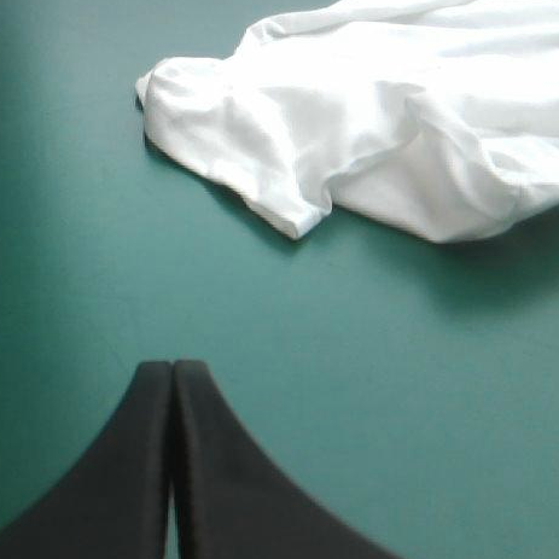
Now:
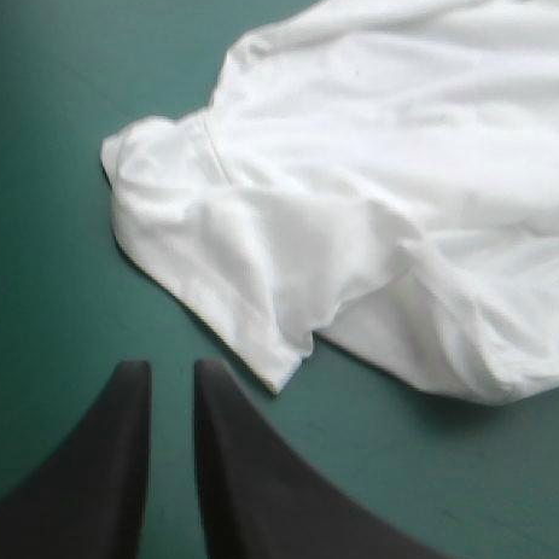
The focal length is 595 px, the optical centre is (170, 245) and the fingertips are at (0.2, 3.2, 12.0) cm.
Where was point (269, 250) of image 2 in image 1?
[288, 132]
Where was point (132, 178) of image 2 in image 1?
[163, 78]
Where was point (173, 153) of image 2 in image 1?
[200, 72]
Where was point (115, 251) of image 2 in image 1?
[147, 154]
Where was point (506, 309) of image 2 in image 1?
[509, 153]
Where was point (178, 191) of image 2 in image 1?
[204, 91]
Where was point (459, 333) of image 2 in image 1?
[466, 164]
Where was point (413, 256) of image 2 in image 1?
[420, 103]
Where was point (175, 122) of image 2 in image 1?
[202, 57]
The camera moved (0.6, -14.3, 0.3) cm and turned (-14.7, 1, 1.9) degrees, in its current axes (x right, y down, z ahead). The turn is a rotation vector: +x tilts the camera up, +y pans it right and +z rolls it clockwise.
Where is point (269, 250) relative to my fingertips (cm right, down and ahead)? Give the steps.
In image 1: (288, 132)
Lens distortion: small
With the camera's turn undone = (288, 132) rotated by (14.7, -1, -1.9) degrees = (280, -42)
Parallax in y = -42 - 250 = -292 px
Pixels from centre = -42 - 245 = -287 px
Depth = (focal length * move down - pixels from centre * move ahead) / parallax = (595 * (-14.3) - (-287) * 0.3) / (-292) = (-8508.5 - (-86.1)) / (-292) = -8422.4 / (-292) = 28.8 cm
Right of the camera = (x - centre x) * depth / focal length = (269 - 170) * 28.8 / 595 = 4.8 cm
Down from the camera = (y - centre y) * depth / focal length = (250 - 245) * 28.8 / 595 = 0.2 cm
From the fingertips = (right, down, depth) - fingertips = (4.8, 0.2, 28.8) - (0.2, 3.2, 12.0) = (4.6, -3.0, 16.8) cm
Would the fingertips close on that exact spot? no
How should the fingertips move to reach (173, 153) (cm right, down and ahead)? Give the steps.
In image 1: (200, 72)
Lens distortion: small
With the camera's turn undone = (200, 72) rotated by (14.7, -1, -1.9) degrees = (183, -112)
Parallax in y = -112 - 153 = -265 px
Pixels from centre = -112 - 245 = -357 px
Depth = (focal length * move down - pixels from centre * move ahead) / parallax = (595 * (-14.3) - (-357) * 0.3) / (-265) = (-8508.5 - (-107.1)) / (-265) = -8401.4 / (-265) = 31.7 cm
Right of the camera = (x - centre x) * depth / focal length = (173 - 170) * 31.7 / 595 = 0.2 cm
Down from the camera = (y - centre y) * depth / focal length = (153 - 245) * 31.7 / 595 = -4.9 cm
From the fingertips = (right, down, depth) - fingertips = (0.2, -4.9, 31.7) - (0.2, 3.2, 12.0) = (0.0, -8.1, 19.7) cm
Would the fingertips close on that exact spot? no
